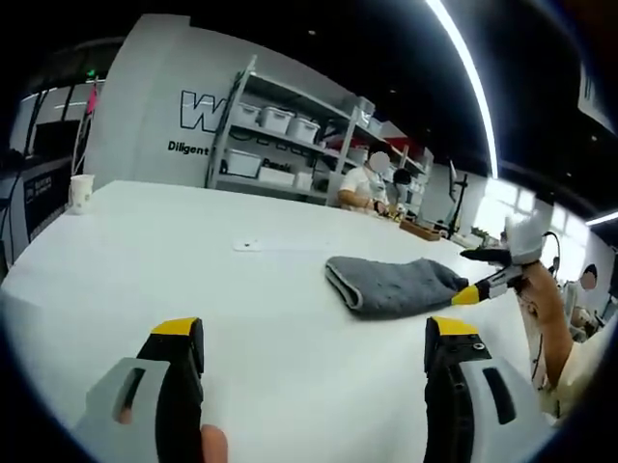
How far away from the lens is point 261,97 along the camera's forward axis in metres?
2.19

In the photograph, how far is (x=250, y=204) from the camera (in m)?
0.75

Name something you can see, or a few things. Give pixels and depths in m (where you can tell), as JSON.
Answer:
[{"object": "white counter", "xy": [145, 260], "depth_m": 0.224}, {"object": "paper cup", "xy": [81, 193]}, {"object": "grey towel", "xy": [391, 285], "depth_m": 0.362}]

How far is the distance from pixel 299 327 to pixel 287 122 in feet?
7.09

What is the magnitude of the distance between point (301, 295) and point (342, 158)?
2.51m

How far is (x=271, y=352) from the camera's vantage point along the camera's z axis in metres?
0.17

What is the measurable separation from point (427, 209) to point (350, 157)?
3811 mm

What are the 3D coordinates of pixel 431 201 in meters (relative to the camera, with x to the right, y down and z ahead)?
(3.573, -0.923, 5.448)

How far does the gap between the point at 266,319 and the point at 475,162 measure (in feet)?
21.23

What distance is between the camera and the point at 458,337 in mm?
75

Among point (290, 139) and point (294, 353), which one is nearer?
point (294, 353)

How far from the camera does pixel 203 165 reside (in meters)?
2.14

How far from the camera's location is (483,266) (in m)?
0.96

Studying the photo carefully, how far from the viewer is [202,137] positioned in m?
2.00

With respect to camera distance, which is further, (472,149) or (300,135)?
(472,149)

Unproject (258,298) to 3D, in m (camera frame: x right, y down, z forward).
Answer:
(-0.072, 0.087, 0.250)

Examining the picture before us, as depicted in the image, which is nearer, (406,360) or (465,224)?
(406,360)

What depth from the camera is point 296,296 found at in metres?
0.28
